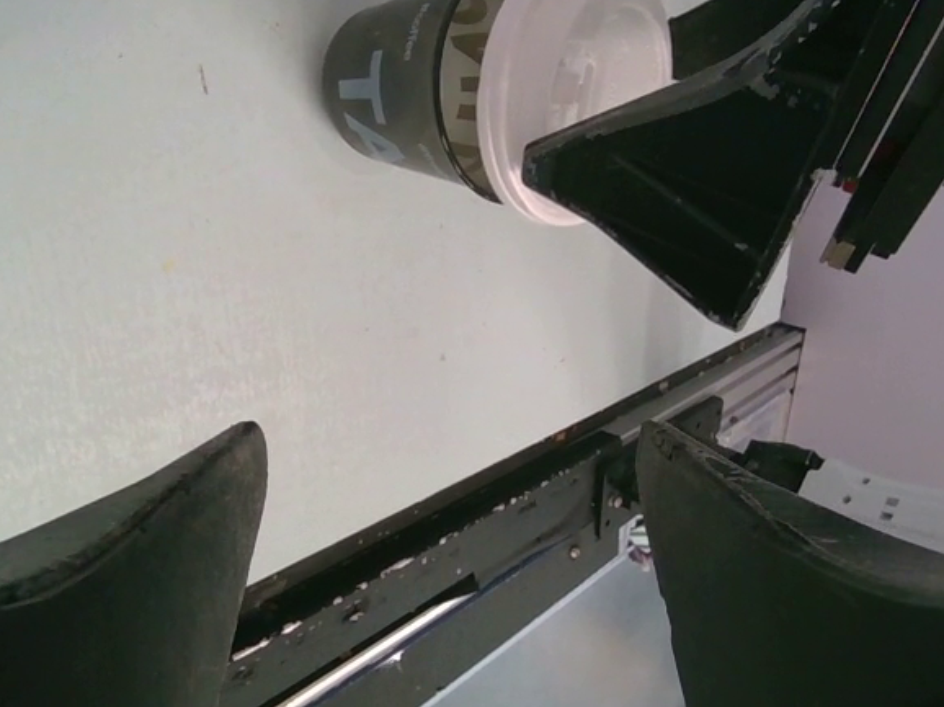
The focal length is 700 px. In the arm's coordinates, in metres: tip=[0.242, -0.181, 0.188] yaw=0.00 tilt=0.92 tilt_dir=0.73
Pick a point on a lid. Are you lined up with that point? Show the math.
Lid: pixel (577, 54)
Spot straight below the gripper: (128, 291)
Error right in the image ≈ 0.090 m
Error up in the image ≈ 0.082 m
Image right, in the arm's axes = (cos(yaw), sin(yaw)) = (cos(0.00), sin(0.00)) = (1.000, 0.000)
Image up, in the arm's axes = (-sin(yaw), cos(yaw)) = (0.000, 1.000)
Move = error right · image right + error up · image up = 0.090 · (1.000, 0.000) + 0.082 · (0.000, 1.000) = (0.090, 0.082) m
New position = tip + move = (0.242, -0.181) + (0.090, 0.082) = (0.332, -0.099) m
Length of the move = √(0.090² + 0.082²) = 0.122 m
Lined up (within 0.02 m)? 0.122 ≥ 0.02, so no
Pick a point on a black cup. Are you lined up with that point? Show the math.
Black cup: pixel (404, 61)
Spot straight below the gripper: (128, 291)
Error right in the image ≈ 0.080 m
Error up in the image ≈ 0.083 m
Image right, in the arm's axes = (cos(yaw), sin(yaw)) = (cos(0.00), sin(0.00)) = (1.000, 0.000)
Image up, in the arm's axes = (-sin(yaw), cos(yaw)) = (0.000, 1.000)
Move = error right · image right + error up · image up = 0.080 · (1.000, 0.000) + 0.083 · (0.000, 1.000) = (0.080, 0.083) m
New position = tip + move = (0.242, -0.181) + (0.080, 0.083) = (0.322, -0.098) m
Length of the move = √(0.080² + 0.083²) = 0.115 m
Lined up (within 0.02 m)? 0.115 ≥ 0.02, so no
